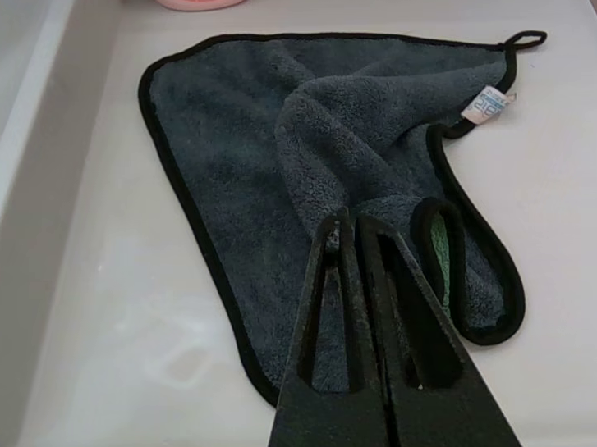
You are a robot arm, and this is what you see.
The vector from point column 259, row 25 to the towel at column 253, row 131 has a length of 10.5 cm.
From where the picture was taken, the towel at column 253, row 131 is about 33.5 cm away.
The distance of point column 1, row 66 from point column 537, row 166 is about 38.2 cm.
